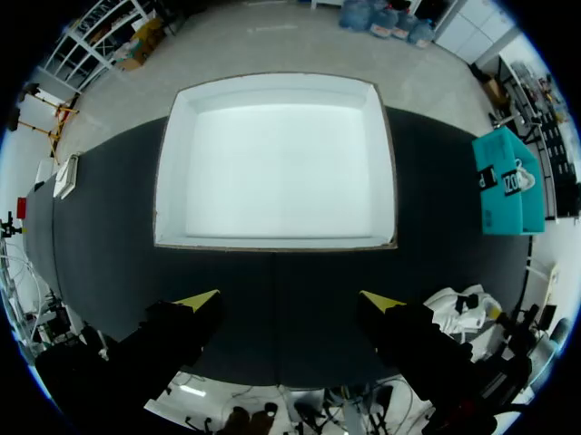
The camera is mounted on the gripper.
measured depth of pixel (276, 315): 13.8 in
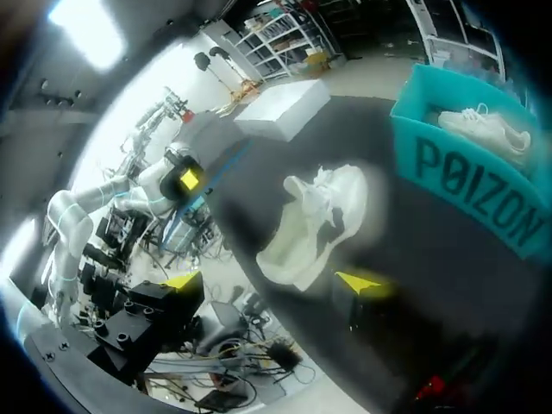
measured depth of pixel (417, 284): 8.3 in
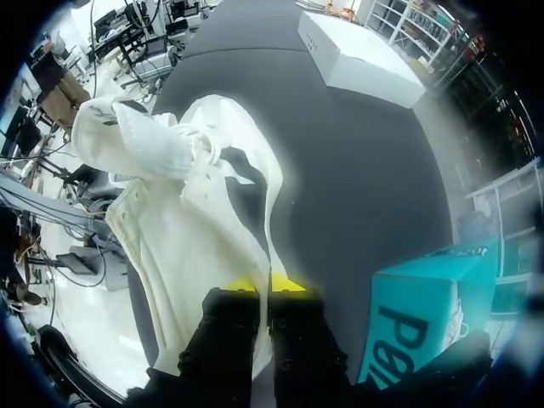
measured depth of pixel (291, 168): 10.7 in
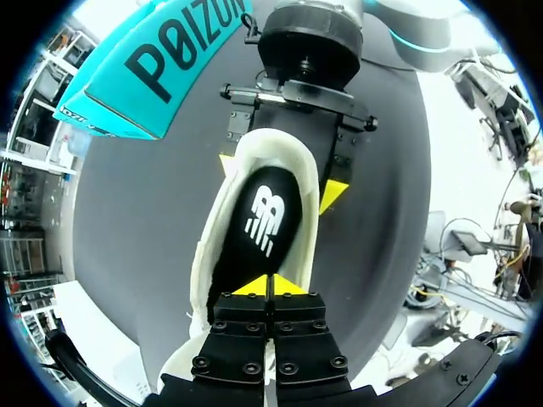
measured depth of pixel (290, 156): 3.7 in
